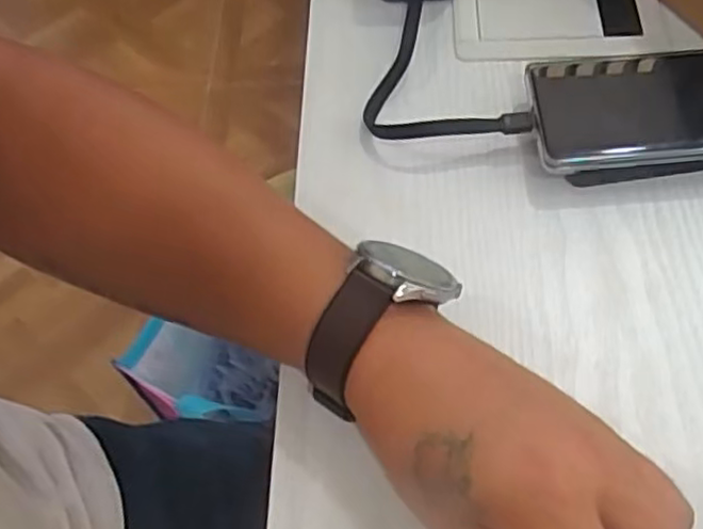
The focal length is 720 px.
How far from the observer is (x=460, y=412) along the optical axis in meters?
0.265

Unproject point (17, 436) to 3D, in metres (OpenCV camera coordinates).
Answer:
(-0.192, 0.101, 0.454)

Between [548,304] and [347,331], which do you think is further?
[548,304]

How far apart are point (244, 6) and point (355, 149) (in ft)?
3.871

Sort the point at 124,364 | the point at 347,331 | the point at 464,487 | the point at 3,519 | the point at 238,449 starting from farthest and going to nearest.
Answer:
the point at 124,364 > the point at 238,449 > the point at 3,519 > the point at 347,331 > the point at 464,487

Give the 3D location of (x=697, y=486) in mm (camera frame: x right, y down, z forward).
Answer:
(154, 99, 302)

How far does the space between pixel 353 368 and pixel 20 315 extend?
1026mm

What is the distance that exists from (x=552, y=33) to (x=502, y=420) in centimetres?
27.8

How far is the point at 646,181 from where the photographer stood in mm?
375

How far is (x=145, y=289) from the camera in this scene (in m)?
0.331

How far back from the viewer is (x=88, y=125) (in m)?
0.323

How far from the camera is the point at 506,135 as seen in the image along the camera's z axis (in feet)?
1.293

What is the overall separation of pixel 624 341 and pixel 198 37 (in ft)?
4.239

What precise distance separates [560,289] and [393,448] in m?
0.129

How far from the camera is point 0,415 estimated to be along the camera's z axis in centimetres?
45.8

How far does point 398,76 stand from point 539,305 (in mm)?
166

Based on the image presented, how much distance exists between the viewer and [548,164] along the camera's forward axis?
1.215 ft

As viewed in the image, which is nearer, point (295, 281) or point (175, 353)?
point (295, 281)

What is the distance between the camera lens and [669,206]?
367 millimetres

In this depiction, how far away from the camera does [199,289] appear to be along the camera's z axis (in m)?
0.321

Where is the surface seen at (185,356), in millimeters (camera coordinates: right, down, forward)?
(-199, 114, 931)

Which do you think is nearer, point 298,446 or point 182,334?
point 298,446

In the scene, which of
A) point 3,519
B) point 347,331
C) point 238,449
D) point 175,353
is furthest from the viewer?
point 175,353
